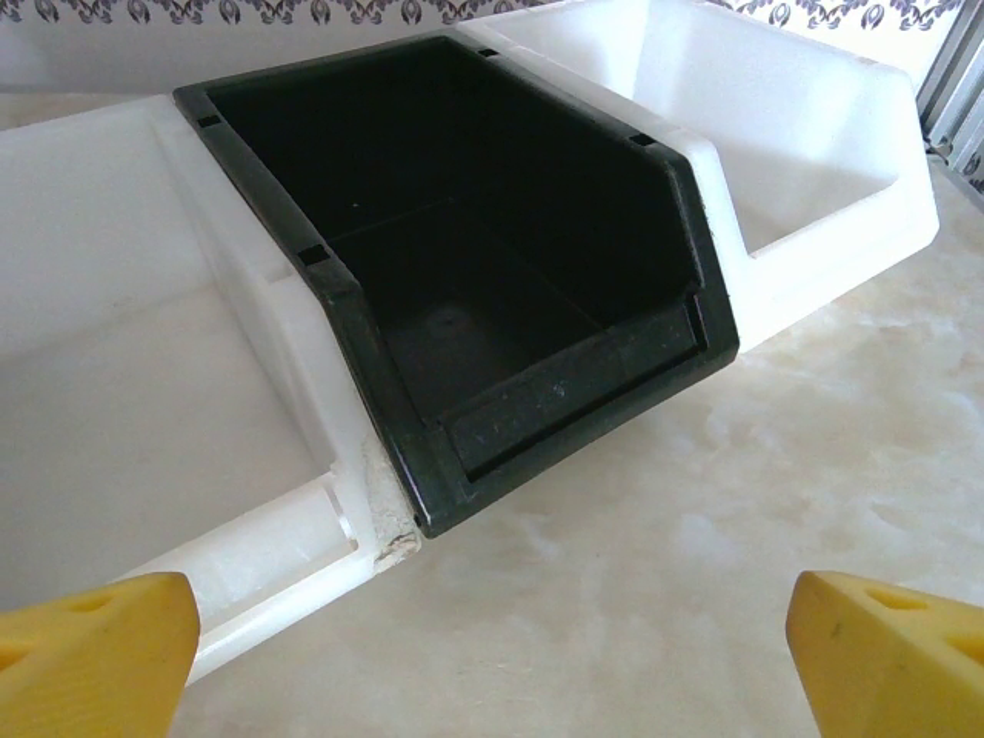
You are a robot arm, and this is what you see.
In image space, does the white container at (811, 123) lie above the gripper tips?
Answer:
Yes.
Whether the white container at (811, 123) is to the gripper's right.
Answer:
Yes.
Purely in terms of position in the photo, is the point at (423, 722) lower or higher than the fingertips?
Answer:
Lower.
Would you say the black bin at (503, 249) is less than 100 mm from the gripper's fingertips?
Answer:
No.
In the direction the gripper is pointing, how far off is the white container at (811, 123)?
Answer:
Approximately 21.5 cm.
